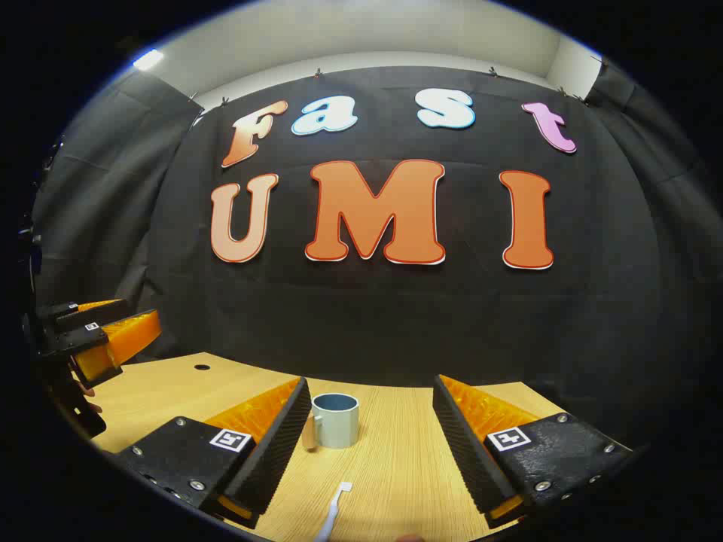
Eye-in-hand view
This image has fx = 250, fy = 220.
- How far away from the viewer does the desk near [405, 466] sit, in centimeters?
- around 23.6 cm
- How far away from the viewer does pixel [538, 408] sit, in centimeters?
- around 34.4 cm
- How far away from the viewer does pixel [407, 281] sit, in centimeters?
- around 59.5 cm
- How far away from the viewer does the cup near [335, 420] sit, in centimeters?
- around 29.6 cm
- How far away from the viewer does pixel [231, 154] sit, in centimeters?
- around 75.5 cm
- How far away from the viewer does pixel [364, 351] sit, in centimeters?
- around 61.6 cm
